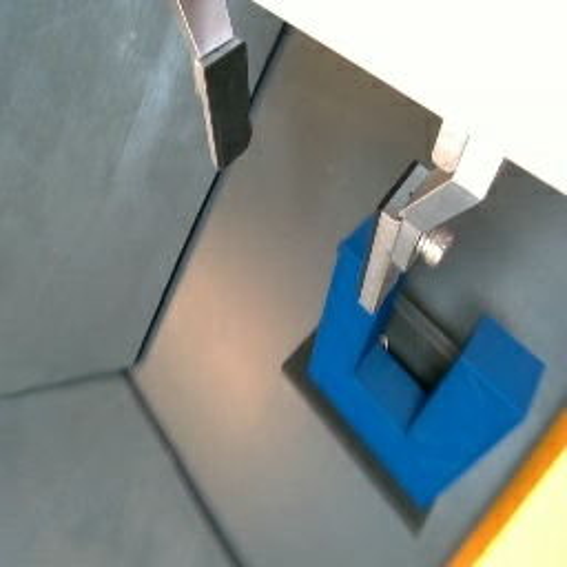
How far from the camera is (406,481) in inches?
8.54

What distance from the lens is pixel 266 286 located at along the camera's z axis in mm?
309

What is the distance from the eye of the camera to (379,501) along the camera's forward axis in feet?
0.842

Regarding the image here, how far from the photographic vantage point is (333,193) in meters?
0.284

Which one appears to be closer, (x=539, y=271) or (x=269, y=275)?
(x=539, y=271)

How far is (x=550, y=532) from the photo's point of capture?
0.181 metres

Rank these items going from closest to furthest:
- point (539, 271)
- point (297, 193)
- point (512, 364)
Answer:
point (512, 364), point (539, 271), point (297, 193)

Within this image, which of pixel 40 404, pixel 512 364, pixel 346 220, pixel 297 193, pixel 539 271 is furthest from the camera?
pixel 40 404

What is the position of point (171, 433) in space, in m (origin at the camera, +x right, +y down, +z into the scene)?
(-0.109, 0.116, 0.354)

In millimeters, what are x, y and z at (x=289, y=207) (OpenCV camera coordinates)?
(10, -50, 302)

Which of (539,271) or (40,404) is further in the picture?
(40,404)

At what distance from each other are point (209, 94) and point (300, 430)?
219mm

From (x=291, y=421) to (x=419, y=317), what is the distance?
0.136 meters

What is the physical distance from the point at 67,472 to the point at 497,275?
0.391 m

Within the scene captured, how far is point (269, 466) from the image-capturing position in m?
0.300

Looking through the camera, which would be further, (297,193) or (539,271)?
(297,193)

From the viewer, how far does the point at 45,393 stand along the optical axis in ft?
1.205

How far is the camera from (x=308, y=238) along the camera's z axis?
0.292 m

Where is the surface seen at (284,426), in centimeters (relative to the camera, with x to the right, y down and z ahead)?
(0.6, 9.2, 29.5)

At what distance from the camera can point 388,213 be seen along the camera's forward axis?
0.334 feet

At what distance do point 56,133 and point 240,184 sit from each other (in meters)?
0.164

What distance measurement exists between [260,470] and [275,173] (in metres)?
0.198

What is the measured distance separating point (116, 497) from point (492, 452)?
0.318m
